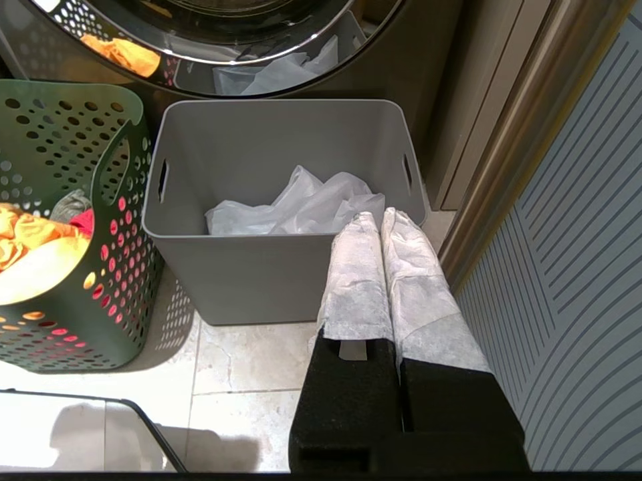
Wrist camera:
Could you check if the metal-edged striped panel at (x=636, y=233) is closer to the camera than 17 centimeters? No.
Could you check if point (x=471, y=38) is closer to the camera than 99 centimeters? Yes.
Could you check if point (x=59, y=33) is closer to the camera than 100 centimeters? Yes.
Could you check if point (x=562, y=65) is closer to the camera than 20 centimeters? No.
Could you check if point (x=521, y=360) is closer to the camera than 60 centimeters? Yes.
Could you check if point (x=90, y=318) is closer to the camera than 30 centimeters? No.
